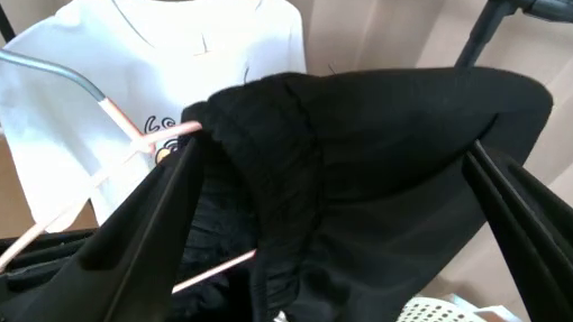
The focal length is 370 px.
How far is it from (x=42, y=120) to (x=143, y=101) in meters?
0.136

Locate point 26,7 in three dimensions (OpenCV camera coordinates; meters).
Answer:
(-0.644, -0.382, 0.946)

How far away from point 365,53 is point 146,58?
1.423 ft

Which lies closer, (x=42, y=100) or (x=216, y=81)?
(x=42, y=100)

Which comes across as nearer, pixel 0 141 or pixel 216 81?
pixel 216 81

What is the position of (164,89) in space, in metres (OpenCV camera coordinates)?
(-0.188, -0.112, 0.581)

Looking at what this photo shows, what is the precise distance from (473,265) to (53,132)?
3.736 ft

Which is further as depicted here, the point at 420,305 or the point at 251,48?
the point at 420,305

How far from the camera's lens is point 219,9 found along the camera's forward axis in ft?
1.745

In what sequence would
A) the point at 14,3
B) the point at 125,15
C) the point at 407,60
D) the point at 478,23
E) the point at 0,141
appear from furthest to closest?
the point at 0,141 > the point at 14,3 > the point at 407,60 > the point at 125,15 > the point at 478,23

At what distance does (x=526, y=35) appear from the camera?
1.970ft

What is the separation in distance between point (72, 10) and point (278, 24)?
0.936ft

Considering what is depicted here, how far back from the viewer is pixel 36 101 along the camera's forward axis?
50.0 centimetres

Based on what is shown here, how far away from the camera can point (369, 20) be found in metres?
0.701

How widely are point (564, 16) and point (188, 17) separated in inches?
17.55

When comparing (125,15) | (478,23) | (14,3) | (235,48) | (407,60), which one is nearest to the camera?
(478,23)

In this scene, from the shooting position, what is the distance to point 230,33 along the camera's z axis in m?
0.563

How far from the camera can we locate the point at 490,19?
1.174ft

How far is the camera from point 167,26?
51.4 centimetres

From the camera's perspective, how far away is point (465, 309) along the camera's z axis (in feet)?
3.343

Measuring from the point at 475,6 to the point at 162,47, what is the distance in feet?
1.664

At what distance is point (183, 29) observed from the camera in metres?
0.526

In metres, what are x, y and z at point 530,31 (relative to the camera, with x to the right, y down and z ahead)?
(0.414, -0.219, 0.592)
